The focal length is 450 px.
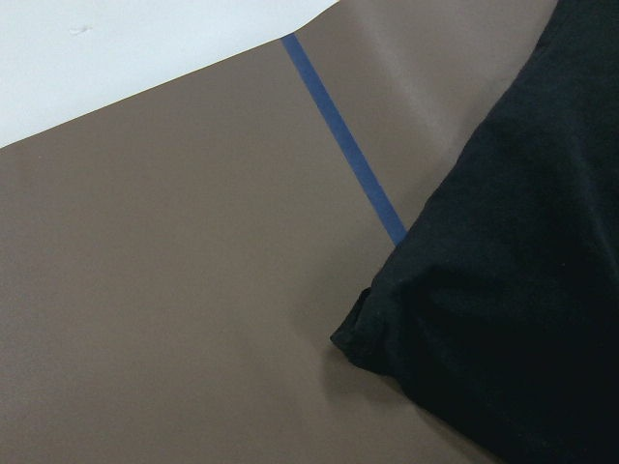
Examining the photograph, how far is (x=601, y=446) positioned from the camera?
0.677 feet

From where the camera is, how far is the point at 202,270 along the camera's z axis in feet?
0.843

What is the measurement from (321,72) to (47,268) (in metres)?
0.207

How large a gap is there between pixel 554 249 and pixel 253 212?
16.5cm

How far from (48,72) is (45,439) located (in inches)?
13.92

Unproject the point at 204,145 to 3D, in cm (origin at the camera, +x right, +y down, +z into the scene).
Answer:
(-6.6, -5.6, 28.4)

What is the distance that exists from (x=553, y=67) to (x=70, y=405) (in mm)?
336

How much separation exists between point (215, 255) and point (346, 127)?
0.113 metres

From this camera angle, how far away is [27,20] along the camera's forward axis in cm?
46.1

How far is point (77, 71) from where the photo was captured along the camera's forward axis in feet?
1.427

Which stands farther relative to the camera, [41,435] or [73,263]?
[73,263]

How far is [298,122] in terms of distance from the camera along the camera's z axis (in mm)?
285

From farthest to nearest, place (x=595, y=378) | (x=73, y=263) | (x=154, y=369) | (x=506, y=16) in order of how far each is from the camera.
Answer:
(x=506, y=16) → (x=73, y=263) → (x=154, y=369) → (x=595, y=378)

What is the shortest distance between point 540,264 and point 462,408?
0.084 m

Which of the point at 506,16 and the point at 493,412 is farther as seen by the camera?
the point at 506,16

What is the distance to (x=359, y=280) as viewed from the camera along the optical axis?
0.820 feet

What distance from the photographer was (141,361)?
0.242 metres

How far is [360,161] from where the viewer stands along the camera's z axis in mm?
273

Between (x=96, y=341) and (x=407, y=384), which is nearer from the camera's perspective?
(x=407, y=384)

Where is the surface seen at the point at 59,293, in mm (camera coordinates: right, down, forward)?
(-143, 34, 257)

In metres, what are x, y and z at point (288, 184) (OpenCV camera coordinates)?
(-0.013, -0.031, 0.272)

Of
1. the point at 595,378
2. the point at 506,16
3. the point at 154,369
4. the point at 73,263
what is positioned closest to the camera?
the point at 595,378

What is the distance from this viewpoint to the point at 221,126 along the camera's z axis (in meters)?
0.287
